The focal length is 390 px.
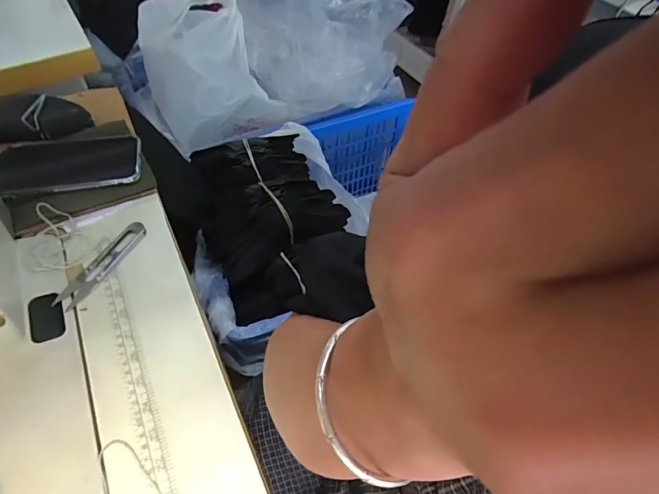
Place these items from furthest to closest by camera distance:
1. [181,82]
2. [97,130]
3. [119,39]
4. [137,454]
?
[119,39] → [181,82] → [97,130] → [137,454]

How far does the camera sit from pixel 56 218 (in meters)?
0.450

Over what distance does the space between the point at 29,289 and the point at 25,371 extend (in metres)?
0.091

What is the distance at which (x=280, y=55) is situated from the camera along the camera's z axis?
809 millimetres

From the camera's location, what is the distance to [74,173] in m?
0.514

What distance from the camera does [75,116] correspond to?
0.512m

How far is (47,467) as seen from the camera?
1.028 feet

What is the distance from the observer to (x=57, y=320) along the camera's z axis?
0.391m

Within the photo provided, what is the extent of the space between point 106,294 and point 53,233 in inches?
4.65

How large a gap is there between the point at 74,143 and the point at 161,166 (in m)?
0.137

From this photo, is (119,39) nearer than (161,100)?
No

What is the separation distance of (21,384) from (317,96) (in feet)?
2.248

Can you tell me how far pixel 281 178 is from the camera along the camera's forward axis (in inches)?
25.92

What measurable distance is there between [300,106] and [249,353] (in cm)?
53.0

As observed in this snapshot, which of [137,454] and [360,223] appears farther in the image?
[360,223]

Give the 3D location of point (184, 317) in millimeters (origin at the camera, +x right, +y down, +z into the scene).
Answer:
(-148, 72, 400)

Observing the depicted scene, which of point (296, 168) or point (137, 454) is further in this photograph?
point (296, 168)

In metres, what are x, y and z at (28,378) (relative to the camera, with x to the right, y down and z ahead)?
(-0.267, 0.117, 0.350)

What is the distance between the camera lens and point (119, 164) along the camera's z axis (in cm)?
52.7

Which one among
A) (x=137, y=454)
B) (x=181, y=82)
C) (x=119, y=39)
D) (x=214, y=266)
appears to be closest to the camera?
(x=137, y=454)

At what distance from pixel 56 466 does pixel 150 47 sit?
770 mm

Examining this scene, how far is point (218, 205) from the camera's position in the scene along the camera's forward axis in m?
0.605

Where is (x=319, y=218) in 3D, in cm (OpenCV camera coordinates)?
(-1.5, -4.5, 61.4)
